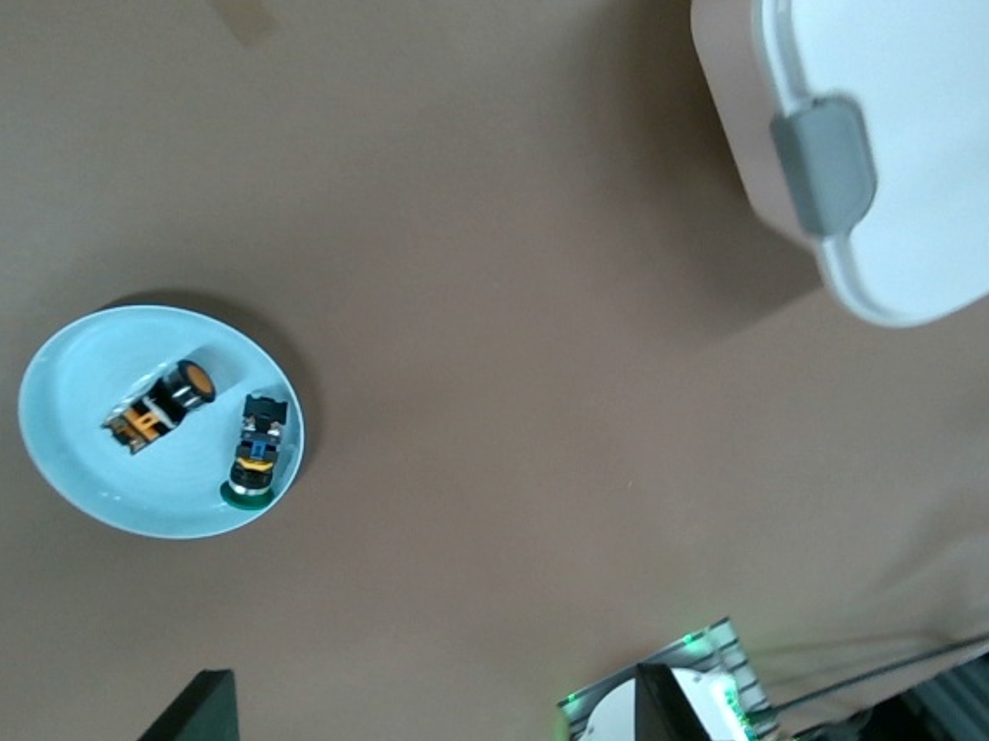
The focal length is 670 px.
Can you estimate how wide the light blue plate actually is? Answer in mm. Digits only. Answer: 187
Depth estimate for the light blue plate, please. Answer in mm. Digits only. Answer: 511
